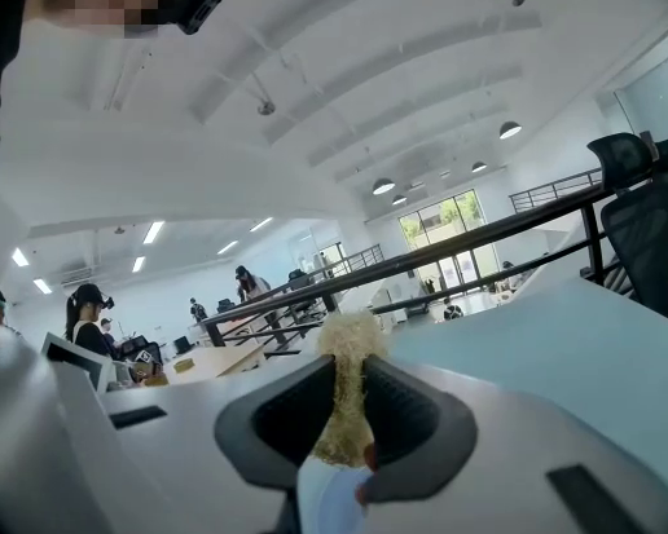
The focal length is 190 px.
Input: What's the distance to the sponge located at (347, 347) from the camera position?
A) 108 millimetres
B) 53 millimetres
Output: A) 108 millimetres
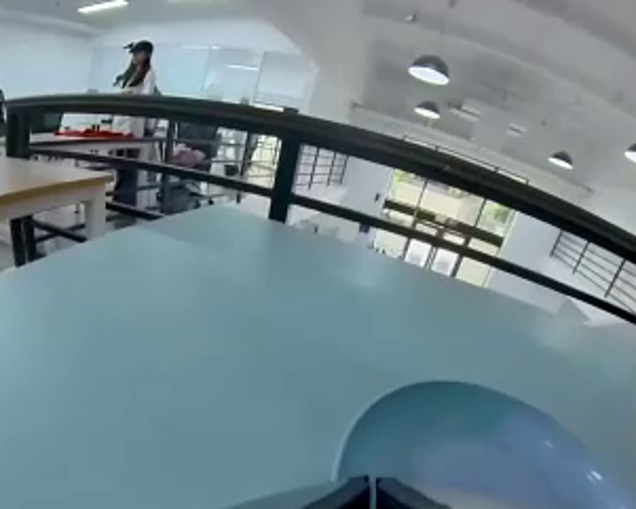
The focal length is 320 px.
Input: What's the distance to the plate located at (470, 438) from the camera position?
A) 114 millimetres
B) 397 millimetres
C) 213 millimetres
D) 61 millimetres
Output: C) 213 millimetres
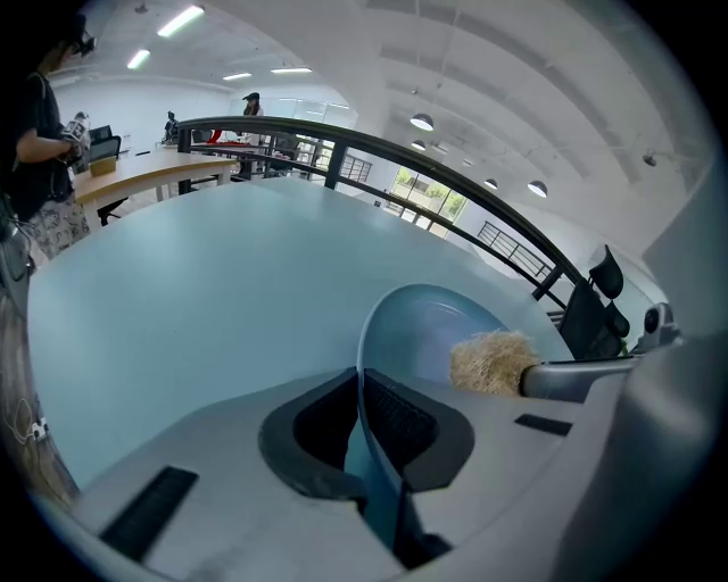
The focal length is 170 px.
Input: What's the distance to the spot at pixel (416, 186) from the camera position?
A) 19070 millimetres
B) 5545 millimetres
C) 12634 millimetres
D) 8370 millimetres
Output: B) 5545 millimetres
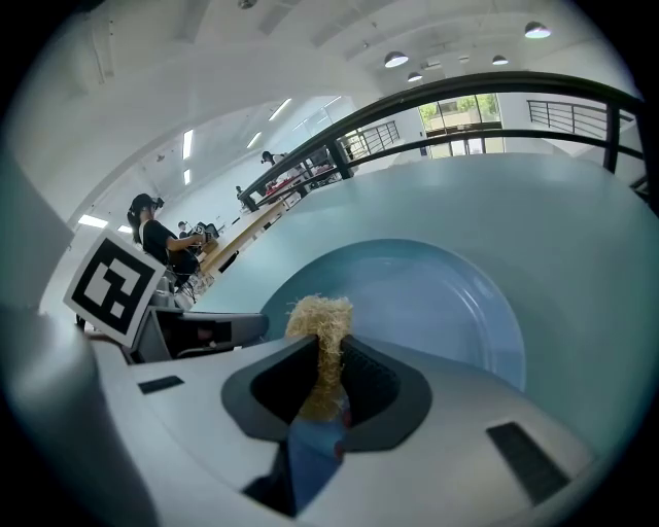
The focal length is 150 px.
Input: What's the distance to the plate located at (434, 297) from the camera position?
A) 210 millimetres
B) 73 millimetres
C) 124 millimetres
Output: C) 124 millimetres
